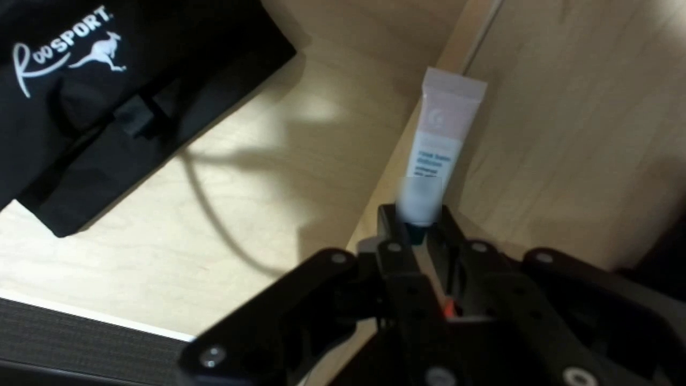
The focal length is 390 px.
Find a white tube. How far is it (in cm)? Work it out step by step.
Location: (442, 123)
Edges: (412, 224), (457, 74)
Size in pixels = √((457 − 412)² + (224 − 74)²) = 157 px
True size ≈ 5.8 cm
Depth = focal length × true size ÷ size in pixels = 390 × 5.8 ÷ 157 = 14.4 cm
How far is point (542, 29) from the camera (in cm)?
14.9
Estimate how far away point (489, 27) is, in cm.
14.4
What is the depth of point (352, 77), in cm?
21.9
